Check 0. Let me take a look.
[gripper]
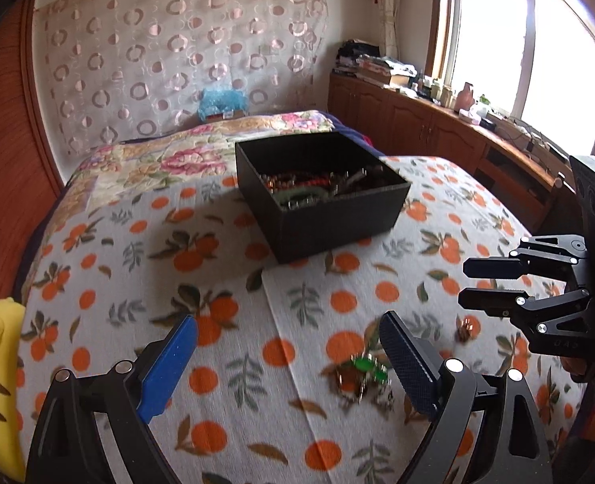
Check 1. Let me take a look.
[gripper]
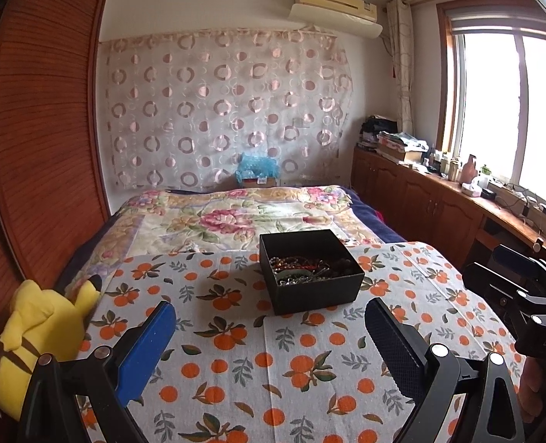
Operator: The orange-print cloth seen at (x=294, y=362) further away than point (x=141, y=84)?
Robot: No
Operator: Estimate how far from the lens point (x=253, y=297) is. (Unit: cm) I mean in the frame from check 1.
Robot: 33.3 centimetres
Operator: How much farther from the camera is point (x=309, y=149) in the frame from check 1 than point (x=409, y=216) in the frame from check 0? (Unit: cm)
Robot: 187.9 centimetres
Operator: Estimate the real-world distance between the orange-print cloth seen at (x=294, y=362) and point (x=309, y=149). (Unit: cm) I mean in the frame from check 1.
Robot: 210.0 centimetres
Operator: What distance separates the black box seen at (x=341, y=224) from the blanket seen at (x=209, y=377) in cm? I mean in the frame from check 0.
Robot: 14.8 centimetres
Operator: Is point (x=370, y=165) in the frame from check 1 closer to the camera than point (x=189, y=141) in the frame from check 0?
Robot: No
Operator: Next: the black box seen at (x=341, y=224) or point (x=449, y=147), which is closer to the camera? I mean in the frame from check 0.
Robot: The black box seen at (x=341, y=224)
